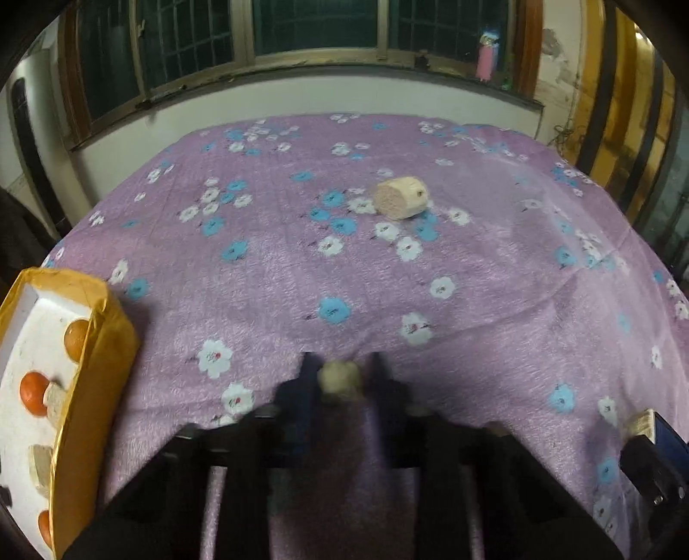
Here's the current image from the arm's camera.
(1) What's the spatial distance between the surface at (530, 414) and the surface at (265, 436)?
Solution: about 12.8 centimeters
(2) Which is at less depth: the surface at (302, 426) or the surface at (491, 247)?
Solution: the surface at (302, 426)
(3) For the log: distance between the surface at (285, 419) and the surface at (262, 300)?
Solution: about 9.1 centimeters
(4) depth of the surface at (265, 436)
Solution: about 6.9 centimeters
